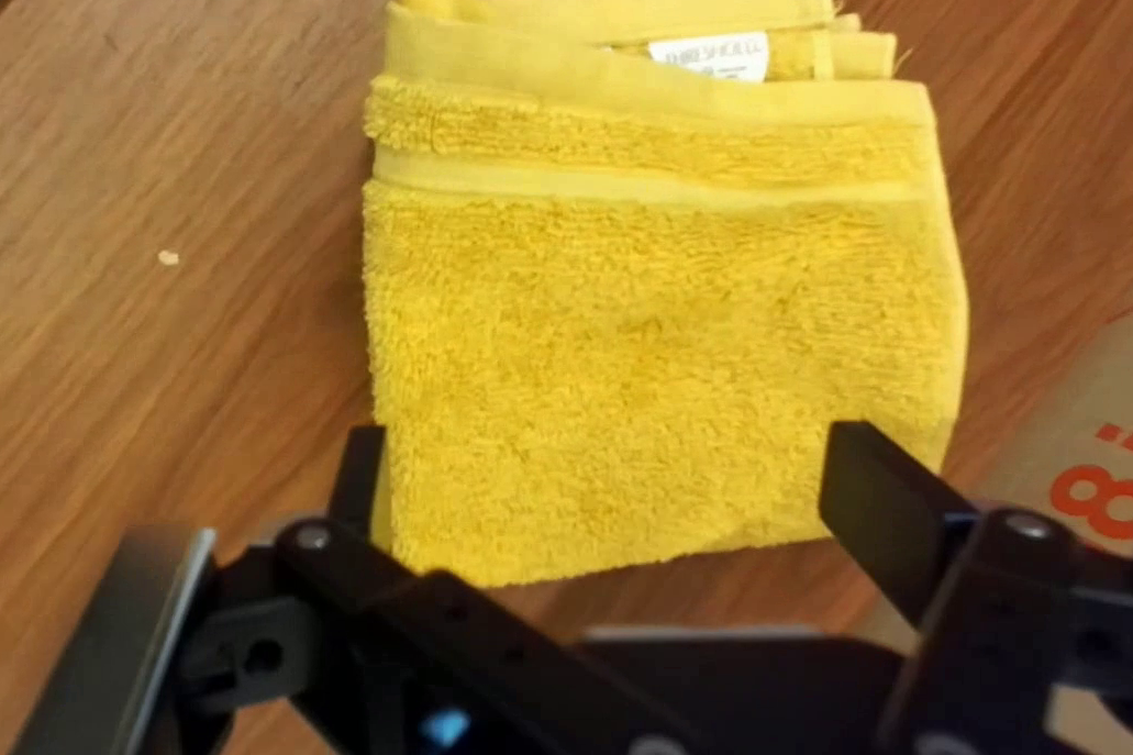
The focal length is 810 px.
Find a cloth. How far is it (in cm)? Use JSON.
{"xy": [646, 314], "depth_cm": 24.4}
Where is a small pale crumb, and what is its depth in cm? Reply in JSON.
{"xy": [167, 257], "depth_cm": 24.4}
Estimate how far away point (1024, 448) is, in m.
0.31
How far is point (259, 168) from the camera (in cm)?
24.4
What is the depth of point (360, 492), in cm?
12.8
